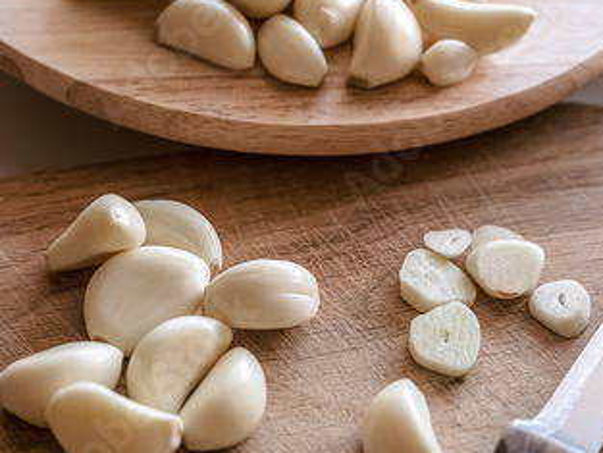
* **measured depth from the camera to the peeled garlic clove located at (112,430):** 37.6 cm
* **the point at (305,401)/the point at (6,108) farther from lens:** the point at (6,108)
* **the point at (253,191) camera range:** 45.2 cm
